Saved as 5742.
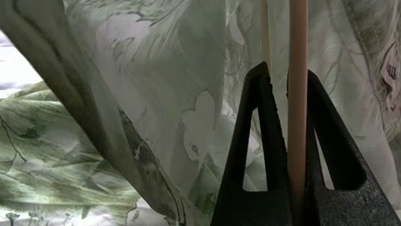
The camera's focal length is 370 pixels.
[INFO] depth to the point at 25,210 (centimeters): 35
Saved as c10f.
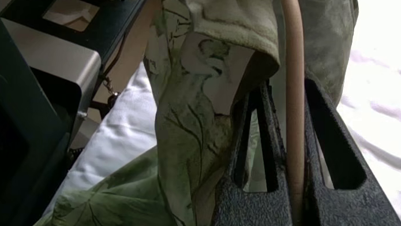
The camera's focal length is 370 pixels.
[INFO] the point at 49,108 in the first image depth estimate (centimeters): 37
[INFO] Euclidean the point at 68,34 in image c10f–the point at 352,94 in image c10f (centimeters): 38
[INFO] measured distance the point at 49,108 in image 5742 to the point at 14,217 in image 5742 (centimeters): 10
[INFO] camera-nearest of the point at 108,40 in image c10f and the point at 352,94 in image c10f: point at 352,94 in image c10f
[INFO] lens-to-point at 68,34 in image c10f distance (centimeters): 53
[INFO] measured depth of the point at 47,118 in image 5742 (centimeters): 37
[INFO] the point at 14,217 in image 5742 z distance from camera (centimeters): 34
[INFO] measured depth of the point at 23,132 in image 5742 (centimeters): 37
